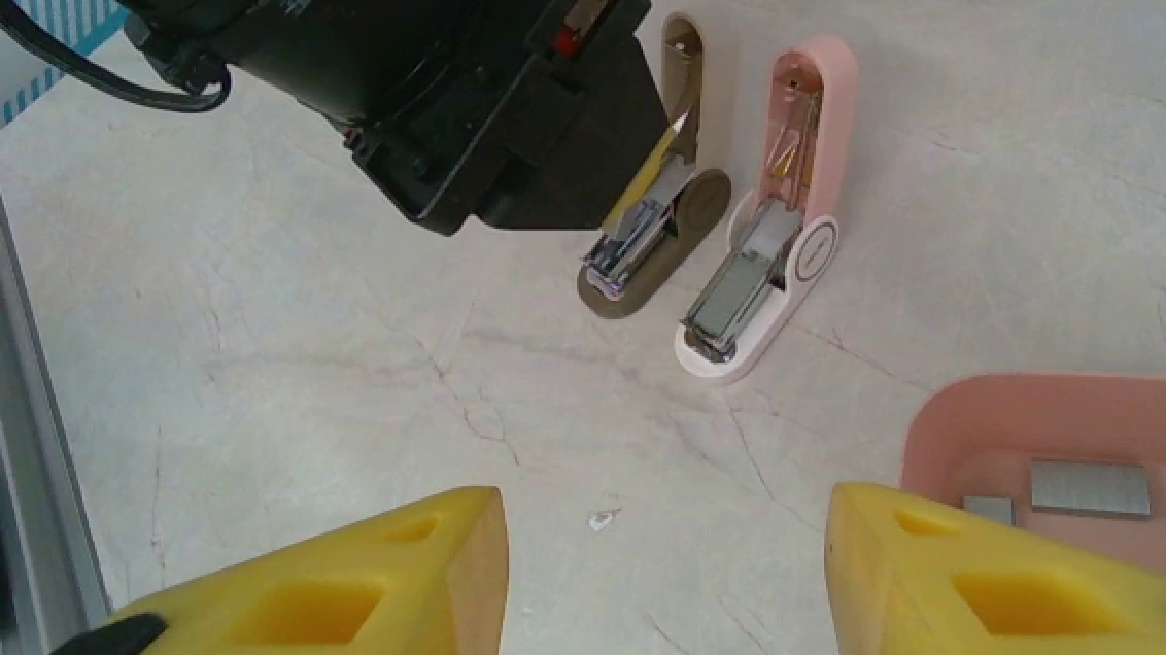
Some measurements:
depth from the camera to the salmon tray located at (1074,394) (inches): 7
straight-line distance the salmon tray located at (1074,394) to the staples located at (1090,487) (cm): 3
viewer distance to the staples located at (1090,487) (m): 0.20
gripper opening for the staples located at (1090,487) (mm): 13
